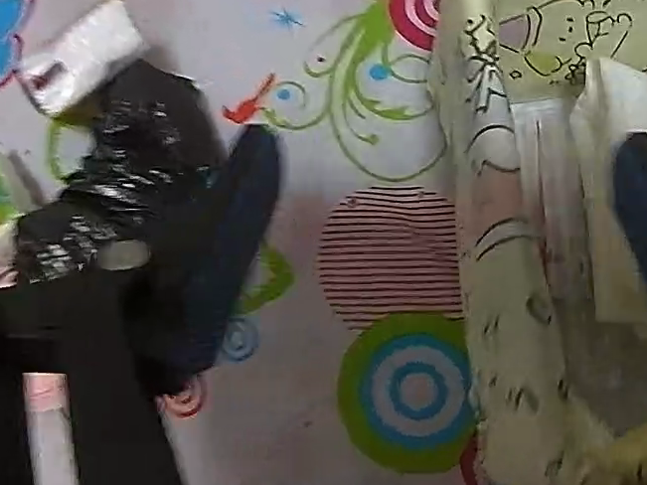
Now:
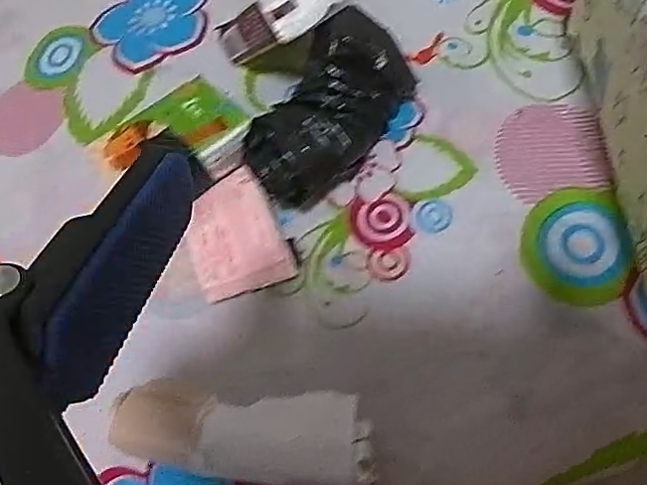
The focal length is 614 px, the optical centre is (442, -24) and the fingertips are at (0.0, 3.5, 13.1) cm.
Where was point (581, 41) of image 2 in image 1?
[440, 104]
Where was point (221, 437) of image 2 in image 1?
out of view
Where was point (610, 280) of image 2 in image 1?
[448, 442]
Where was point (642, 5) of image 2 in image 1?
[477, 113]
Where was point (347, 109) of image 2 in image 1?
[126, 203]
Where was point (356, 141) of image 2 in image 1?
[137, 243]
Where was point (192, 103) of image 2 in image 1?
out of view
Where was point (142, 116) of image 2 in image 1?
out of view
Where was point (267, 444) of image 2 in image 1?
out of view
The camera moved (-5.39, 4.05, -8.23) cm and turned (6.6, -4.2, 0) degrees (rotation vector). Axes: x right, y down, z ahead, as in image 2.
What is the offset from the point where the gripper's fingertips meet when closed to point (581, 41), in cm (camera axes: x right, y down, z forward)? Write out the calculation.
Match in image 1: (440, 104)
Lens distortion: small
Corrected for the turn = (440, 104) rotated by (-6.6, 4.2, 0) degrees = (486, 180)
Shift in y = 180 - 41 = 139 px
Pixels from centre = 180 - (-24) = 204 px
Depth = (focal length · move down - pixels from centre · move ahead) / shift = (614 · 4.05 - 204 · (-8.23)) / 139 = (2486.7 - (-1678.92)) / 139 = 4165.62 / 139 = 30.0 cm
Right of the camera ≈ 7.0 cm
Down from the camera ≈ 3.2 cm
From the fingertips = (right, down, depth) - fingertips = (7.0, 3.2, 30.0) - (0.0, 3.5, 13.1) = (7.0, -0.3, 16.9) cm
Would the fingertips close on that exact spot? no
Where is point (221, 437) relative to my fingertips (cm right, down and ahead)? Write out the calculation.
Match in image 1: out of view, so can't triangulate
Depth ≈ 14.9 cm
Right of the camera ≈ -7.3 cm
Down from the camera ≈ 15.1 cm
From the fingertips = (right, down, depth) - fingertips = (-7.3, 15.1, 14.9) - (0.0, 3.5, 13.1) = (-7.3, 11.6, 1.8) cm
Would the fingertips close on that exact spot? no
